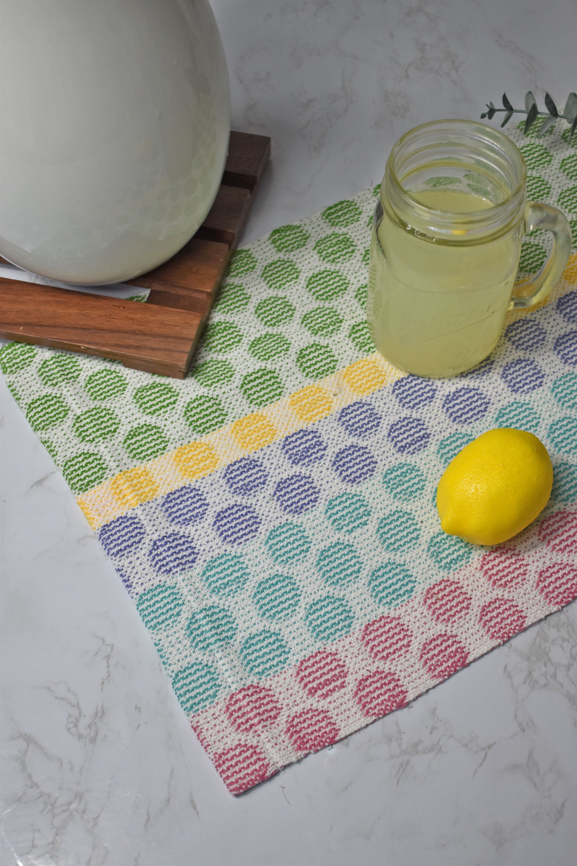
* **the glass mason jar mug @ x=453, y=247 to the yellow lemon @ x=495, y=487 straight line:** 120 millimetres
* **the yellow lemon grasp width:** 65 millimetres
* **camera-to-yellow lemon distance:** 546 millimetres
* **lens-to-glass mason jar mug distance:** 546 millimetres
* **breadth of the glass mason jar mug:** 100 millimetres
